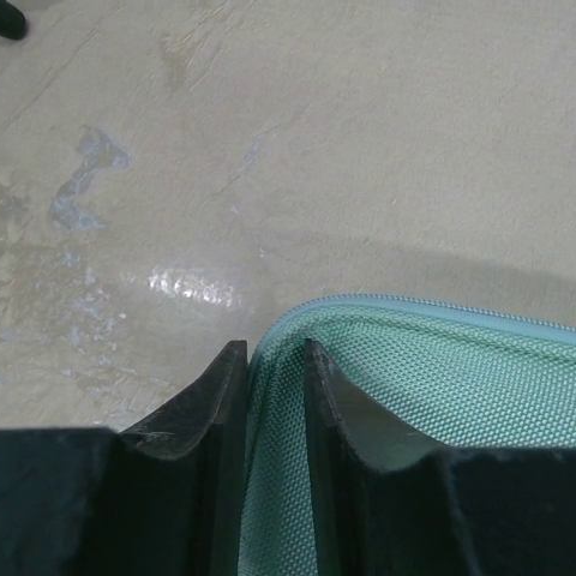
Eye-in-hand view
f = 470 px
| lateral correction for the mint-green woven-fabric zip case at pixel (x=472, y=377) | 62 millimeters to the right |
